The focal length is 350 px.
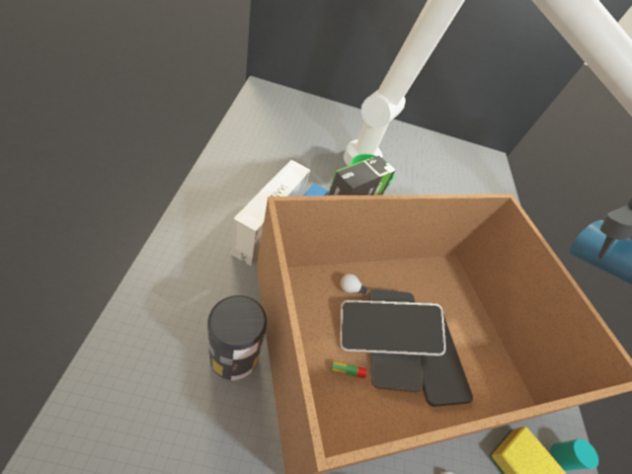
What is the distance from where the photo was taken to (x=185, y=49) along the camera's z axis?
96.50 inches

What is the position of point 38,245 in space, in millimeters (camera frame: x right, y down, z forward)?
(-1086, 33, 1360)

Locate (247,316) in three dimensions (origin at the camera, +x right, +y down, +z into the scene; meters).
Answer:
(-0.078, 0.090, 0.395)

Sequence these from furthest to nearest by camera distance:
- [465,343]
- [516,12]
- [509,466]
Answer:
[516,12], [465,343], [509,466]

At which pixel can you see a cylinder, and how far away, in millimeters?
(575, 454), 462 millimeters

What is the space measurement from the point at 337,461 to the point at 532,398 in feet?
1.348

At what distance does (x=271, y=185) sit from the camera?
56.6cm

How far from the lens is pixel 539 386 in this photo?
0.526m

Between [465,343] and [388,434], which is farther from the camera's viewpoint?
[465,343]

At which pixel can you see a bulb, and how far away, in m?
[353, 284], 0.561 m

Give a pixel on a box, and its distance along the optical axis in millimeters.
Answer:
(255, 210), 526 millimeters

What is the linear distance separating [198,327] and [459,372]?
1.297 ft

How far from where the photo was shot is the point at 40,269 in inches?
51.45

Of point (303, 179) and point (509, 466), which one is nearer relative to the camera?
point (509, 466)

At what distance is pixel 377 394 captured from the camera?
492 mm

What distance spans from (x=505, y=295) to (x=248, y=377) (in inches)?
16.96

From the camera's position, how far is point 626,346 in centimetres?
169.7

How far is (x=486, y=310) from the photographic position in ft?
2.036

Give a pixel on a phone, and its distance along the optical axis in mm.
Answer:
(392, 328), 522 mm

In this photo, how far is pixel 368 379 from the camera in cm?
50.2

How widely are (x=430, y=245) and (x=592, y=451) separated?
1.176ft
